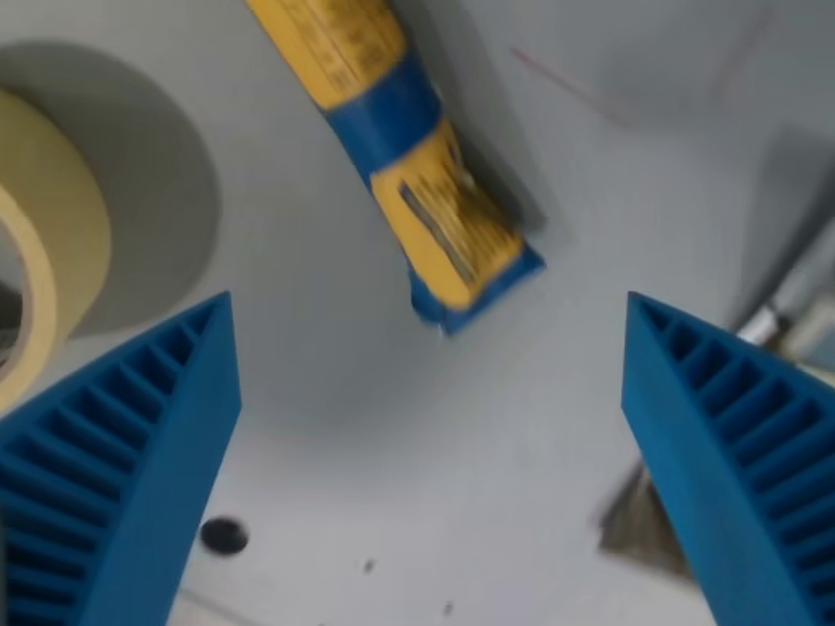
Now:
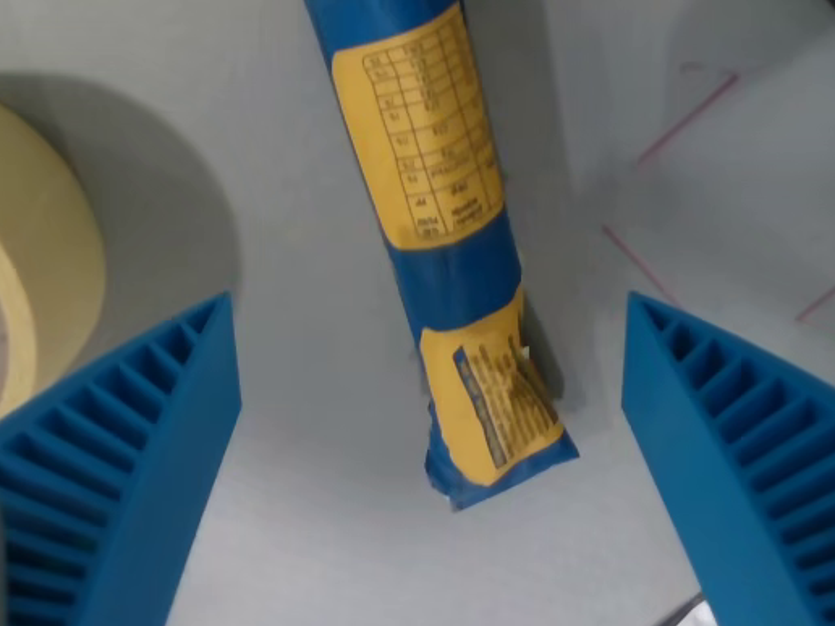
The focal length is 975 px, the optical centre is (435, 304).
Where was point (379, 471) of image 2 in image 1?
[386, 328]
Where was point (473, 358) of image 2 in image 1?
[416, 189]
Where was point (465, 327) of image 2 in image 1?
[399, 161]
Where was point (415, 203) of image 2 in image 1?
[324, 60]
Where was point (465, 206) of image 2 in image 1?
[367, 52]
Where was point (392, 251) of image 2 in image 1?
[322, 110]
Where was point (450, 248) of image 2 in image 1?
[365, 93]
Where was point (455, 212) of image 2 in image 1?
[360, 60]
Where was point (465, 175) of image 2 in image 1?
[359, 25]
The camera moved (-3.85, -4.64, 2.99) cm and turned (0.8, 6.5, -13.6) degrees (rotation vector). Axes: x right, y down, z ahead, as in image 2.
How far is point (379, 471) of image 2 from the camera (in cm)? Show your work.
Match in image 1: (386, 328)
Lens distortion: small
Without the rotation = (386, 328) rotated by (-0.8, -6.5, 13.6) degrees = (269, 316)
Parallax in y = 316 − 471 = -155 px
Pixels from centre = 316 − 304 = 12 px
Depth = (focal length × move down − pixels from centre × move ahead) / parallax = (975 × (-4.64) − 12 × 2.99) / (-155) = (-4524 − 35.88) / (-155) = -4559.88 / (-155) = 29.4 cm
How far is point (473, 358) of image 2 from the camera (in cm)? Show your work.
Match in image 1: (416, 189)
Lens distortion: small
Without the rotation = (416, 189) rotated by (-0.8, -6.5, 13.6) degrees = (332, 188)
Parallax in y = 188 − 358 = -170 px
Pixels from centre = 188 − 304 = -116 px
Depth = (focal length × move down − pixels from centre × move ahead) / parallax = (975 × (-4.64) − (-116) × 2.99) / (-170) = (-4524 − (-346.84)) / (-170) = -4177.16 / (-170) = 24.6 cm
